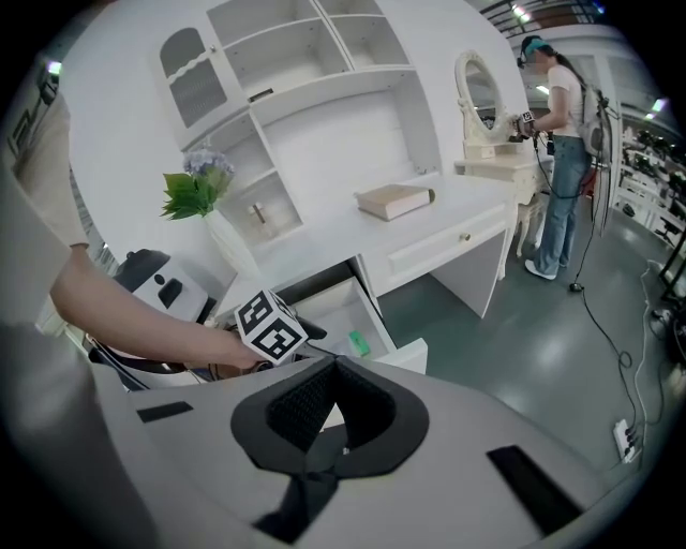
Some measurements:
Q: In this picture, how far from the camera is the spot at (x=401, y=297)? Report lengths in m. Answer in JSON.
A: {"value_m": 1.14}
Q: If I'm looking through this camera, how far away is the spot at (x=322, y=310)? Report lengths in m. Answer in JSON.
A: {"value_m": 0.49}
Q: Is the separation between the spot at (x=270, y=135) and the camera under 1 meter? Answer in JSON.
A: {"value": true}
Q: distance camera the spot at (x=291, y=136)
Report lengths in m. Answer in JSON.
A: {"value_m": 0.62}
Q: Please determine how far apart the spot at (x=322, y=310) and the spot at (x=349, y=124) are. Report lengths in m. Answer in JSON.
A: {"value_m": 0.89}
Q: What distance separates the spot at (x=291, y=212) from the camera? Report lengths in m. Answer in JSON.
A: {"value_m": 0.80}
